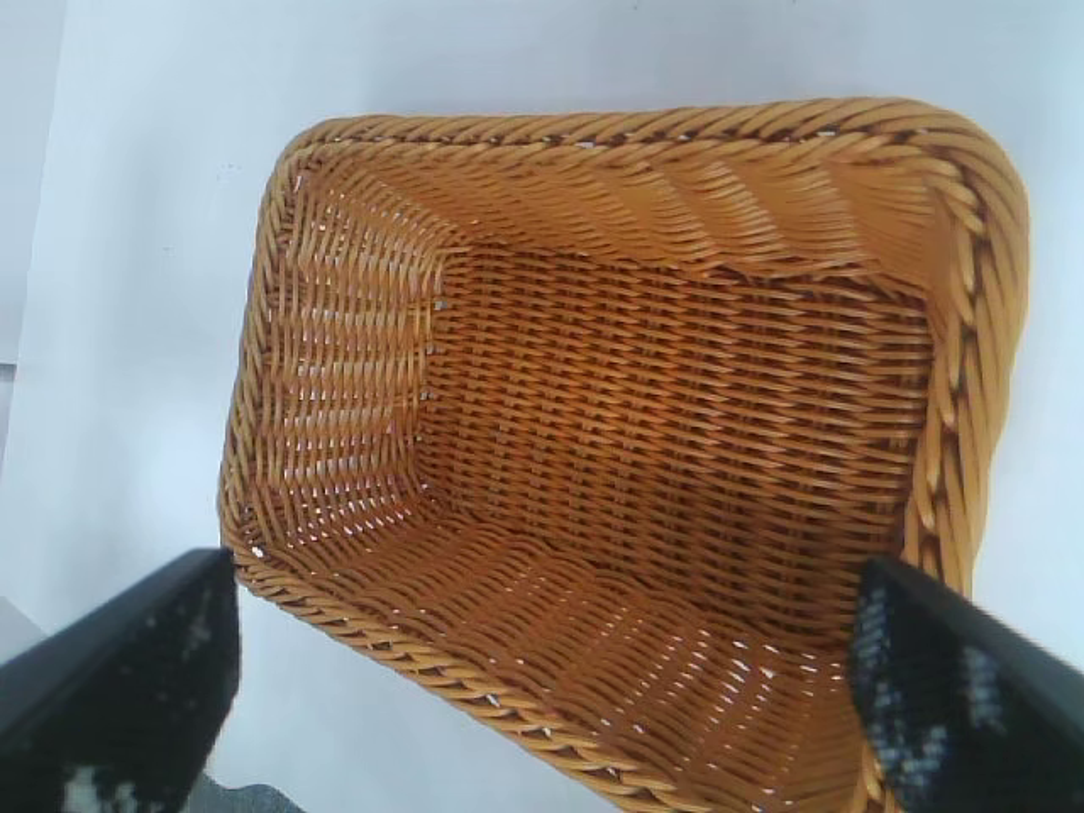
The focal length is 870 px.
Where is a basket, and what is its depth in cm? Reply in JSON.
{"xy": [600, 388], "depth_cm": 34.3}
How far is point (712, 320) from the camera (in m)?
0.32
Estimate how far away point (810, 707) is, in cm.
26.1
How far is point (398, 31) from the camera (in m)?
0.43
